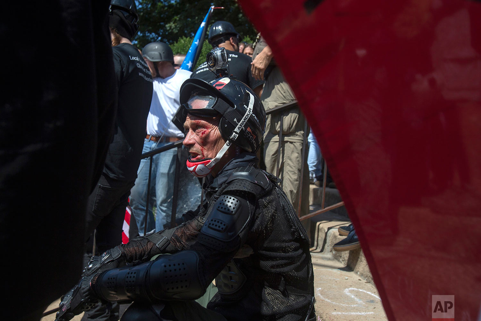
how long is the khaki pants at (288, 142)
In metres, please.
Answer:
I'd put the khaki pants at (288, 142) at 0.97 m.
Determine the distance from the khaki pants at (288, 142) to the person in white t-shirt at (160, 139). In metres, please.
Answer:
About 0.87 m apart.
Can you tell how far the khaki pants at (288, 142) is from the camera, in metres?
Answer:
Maybe 3.88 m.
